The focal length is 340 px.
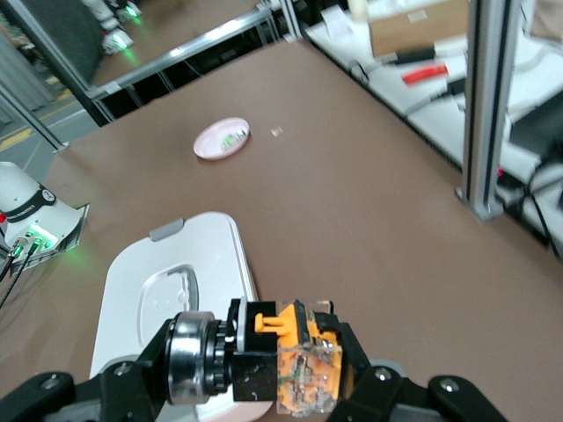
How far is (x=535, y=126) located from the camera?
62.0cm

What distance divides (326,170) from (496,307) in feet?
1.48

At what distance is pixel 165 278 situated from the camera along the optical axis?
20.56 inches

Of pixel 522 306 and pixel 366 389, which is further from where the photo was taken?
pixel 522 306

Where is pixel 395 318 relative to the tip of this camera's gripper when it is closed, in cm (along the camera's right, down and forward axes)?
(18.4, 10.5, 36.2)

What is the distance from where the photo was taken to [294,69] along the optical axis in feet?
4.12

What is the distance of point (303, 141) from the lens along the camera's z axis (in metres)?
0.92

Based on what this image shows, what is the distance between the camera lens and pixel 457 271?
1.786 feet

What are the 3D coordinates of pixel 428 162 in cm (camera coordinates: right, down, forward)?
(31.0, -10.8, 72.4)

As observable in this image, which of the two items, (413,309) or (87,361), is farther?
(87,361)

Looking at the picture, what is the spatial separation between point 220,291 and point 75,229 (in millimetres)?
751

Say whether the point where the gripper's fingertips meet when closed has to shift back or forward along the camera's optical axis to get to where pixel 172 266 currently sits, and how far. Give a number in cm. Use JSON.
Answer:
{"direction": "forward", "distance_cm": 36.9}

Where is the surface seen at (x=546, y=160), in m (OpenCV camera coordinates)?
(0.478, -0.095, 0.612)

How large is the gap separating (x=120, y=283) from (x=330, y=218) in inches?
16.07

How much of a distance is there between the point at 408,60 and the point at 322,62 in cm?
32.2

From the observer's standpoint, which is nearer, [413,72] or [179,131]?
[413,72]

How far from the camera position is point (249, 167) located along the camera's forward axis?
3.038ft

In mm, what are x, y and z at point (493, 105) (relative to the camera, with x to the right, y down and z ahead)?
(283, -144, 456)

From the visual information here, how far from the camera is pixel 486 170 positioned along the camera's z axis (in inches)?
21.27

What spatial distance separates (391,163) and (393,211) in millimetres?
140

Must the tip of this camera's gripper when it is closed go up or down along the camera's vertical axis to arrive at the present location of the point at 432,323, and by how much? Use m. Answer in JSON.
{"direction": "down", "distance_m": 0.106}

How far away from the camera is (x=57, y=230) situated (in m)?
0.95

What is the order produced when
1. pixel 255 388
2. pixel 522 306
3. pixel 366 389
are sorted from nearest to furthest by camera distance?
pixel 366 389, pixel 255 388, pixel 522 306

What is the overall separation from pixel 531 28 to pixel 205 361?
3.873ft

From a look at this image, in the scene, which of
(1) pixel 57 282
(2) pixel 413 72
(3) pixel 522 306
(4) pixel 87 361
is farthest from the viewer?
(2) pixel 413 72

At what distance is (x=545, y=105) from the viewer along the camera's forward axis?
61.4 centimetres

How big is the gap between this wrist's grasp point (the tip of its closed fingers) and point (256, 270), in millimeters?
520
